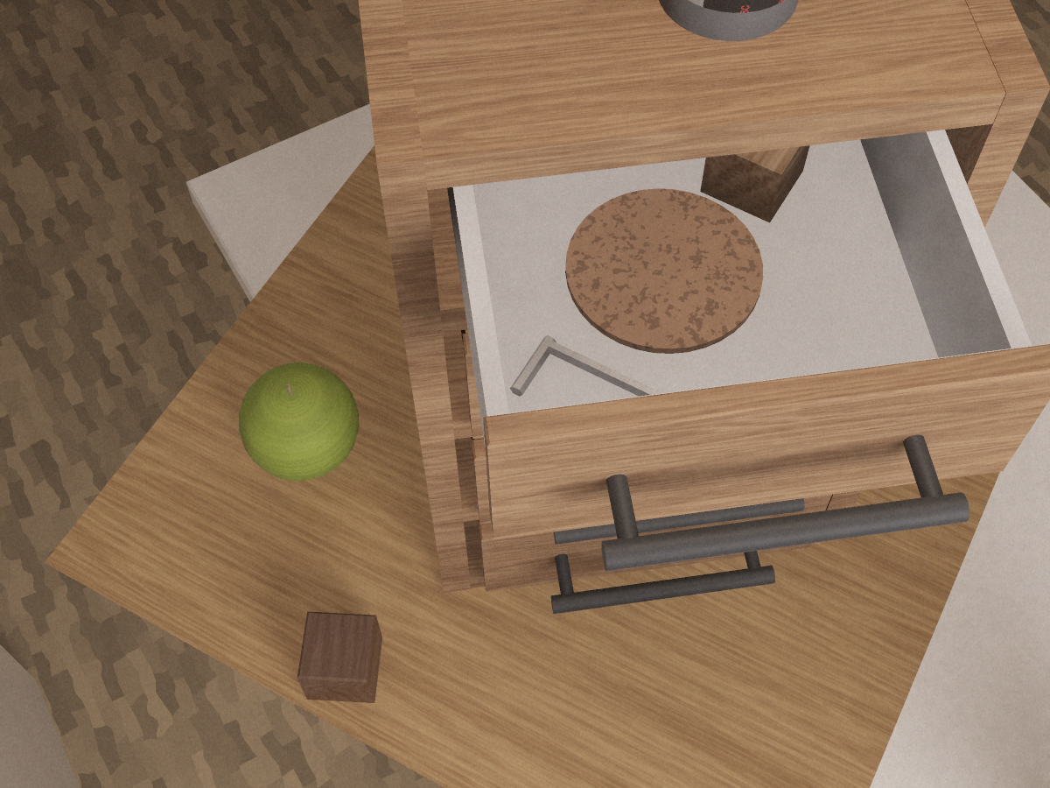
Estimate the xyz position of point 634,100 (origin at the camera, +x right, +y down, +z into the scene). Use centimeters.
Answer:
(4.3, -11.4, 51.4)

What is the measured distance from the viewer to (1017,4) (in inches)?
82.68

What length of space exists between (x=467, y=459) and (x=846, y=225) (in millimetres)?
273

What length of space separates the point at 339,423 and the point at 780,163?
15.04 inches

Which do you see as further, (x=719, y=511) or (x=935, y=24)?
(x=719, y=511)

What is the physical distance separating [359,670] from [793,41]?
449 millimetres

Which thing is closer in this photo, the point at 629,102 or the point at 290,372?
the point at 629,102

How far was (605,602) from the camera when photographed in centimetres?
78.8

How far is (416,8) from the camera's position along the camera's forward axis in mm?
540

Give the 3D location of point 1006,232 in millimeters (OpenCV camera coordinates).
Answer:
(364, -122, 1004)

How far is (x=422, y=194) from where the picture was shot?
0.516 m

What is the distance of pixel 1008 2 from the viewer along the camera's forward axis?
539 millimetres

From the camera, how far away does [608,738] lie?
2.653 ft

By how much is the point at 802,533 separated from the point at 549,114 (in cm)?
18.5

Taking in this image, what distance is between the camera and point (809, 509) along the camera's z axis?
2.621ft

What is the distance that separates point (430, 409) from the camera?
656 mm

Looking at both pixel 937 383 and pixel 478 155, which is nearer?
pixel 937 383
